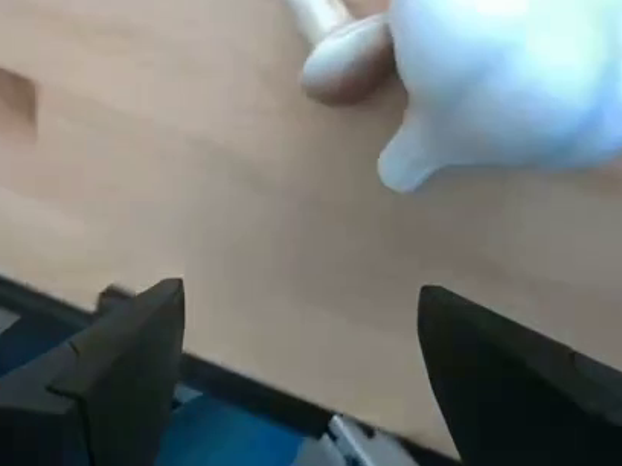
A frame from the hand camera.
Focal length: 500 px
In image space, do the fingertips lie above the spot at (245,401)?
Yes.

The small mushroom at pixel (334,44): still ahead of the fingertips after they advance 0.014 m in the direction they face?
yes

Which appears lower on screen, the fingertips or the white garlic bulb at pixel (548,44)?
In the photo, the fingertips appear lower than the white garlic bulb at pixel (548,44).

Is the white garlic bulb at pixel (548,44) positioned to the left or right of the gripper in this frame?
For the white garlic bulb at pixel (548,44), it's right.

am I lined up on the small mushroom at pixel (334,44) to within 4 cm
no

